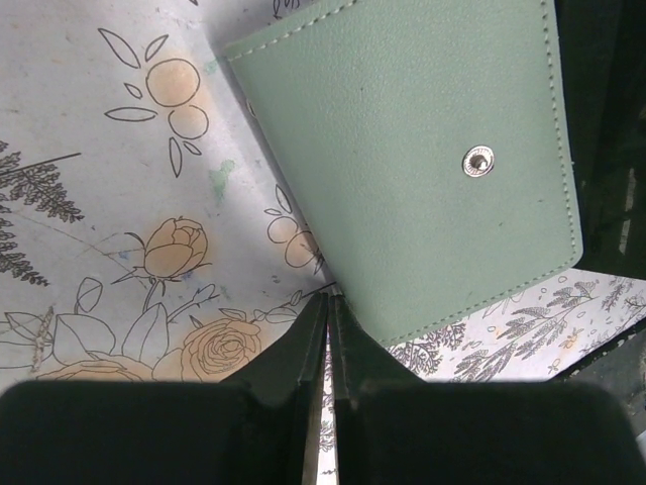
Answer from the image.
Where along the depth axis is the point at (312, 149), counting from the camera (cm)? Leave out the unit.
11.1

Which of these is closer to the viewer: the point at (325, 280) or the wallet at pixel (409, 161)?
wallet at pixel (409, 161)

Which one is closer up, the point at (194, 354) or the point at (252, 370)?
point at (252, 370)

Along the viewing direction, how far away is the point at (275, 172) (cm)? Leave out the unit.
12.7

